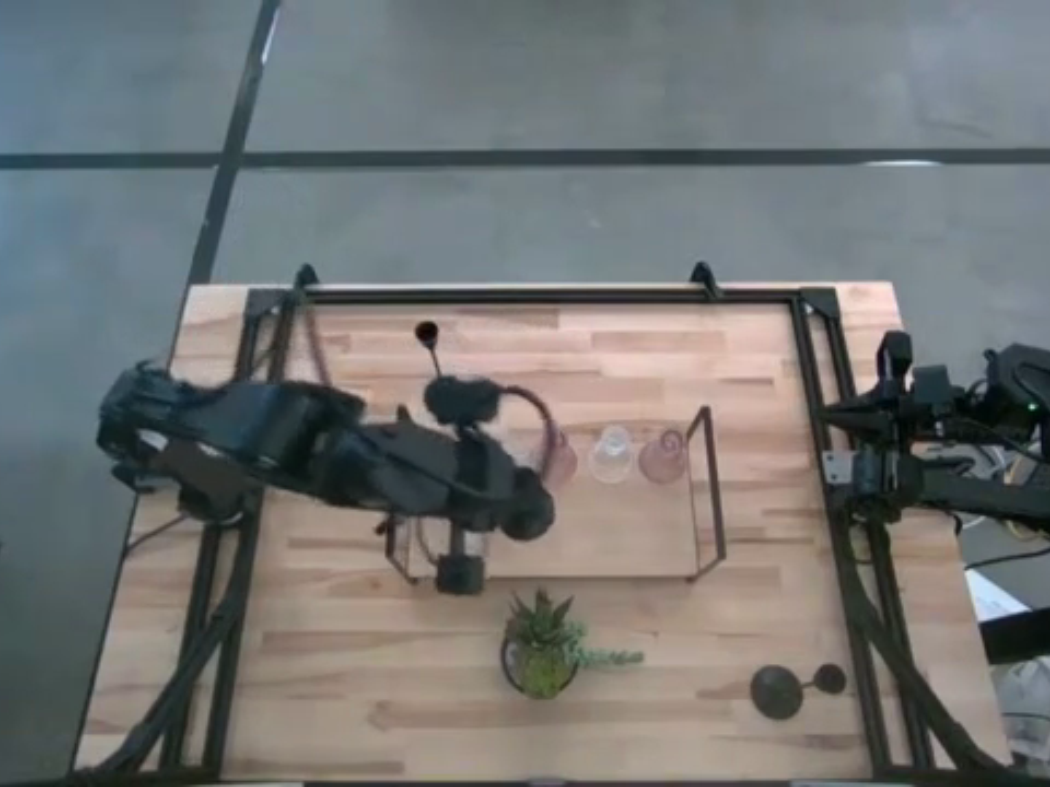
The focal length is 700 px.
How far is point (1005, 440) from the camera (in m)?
0.717
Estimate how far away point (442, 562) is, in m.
0.588
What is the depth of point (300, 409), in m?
0.518
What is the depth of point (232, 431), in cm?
51.3
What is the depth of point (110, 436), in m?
0.634
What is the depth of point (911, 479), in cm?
70.0
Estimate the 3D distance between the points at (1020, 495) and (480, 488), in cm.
75.6
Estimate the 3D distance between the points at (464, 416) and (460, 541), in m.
0.106
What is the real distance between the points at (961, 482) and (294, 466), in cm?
83.5
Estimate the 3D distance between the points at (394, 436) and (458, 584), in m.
0.157
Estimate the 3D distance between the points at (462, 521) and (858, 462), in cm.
60.5
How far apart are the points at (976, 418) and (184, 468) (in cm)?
85.3
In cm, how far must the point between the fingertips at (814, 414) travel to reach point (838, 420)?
2.7
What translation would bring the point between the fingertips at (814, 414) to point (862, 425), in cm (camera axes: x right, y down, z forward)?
3.9, 1.1, -3.1
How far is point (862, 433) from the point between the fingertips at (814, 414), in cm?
5.5
